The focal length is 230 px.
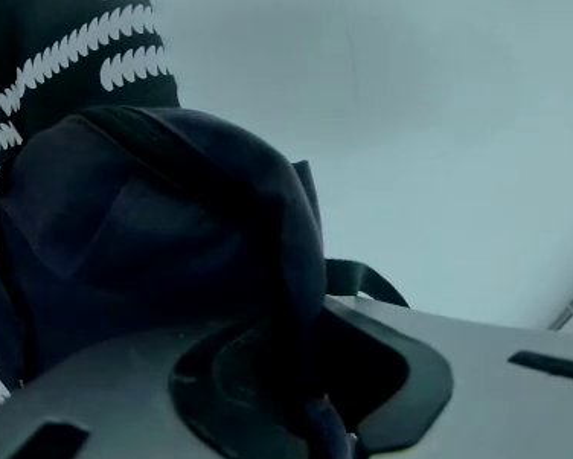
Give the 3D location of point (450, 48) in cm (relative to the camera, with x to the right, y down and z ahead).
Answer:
(29.0, -30.3, 26.5)

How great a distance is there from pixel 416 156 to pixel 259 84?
1.110 feet

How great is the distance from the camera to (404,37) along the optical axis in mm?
263

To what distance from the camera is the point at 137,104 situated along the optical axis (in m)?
0.276

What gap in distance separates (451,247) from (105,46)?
2.966ft

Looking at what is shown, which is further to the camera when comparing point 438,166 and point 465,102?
point 438,166

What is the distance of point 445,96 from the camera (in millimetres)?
326

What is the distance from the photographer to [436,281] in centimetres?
70.6

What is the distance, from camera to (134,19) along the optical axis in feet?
0.704

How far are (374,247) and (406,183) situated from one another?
0.197 meters

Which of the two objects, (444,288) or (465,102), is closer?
(465,102)

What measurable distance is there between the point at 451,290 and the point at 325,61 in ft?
2.874

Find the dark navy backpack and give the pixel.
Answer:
(137, 235)

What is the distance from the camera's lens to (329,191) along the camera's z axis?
18.40 inches

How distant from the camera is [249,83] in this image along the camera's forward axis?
323 millimetres

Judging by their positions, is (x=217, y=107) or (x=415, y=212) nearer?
(x=217, y=107)

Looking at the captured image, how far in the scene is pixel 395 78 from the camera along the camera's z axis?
0.312 metres

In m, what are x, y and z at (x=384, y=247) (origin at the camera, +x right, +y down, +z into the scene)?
(0.258, 0.054, 0.587)
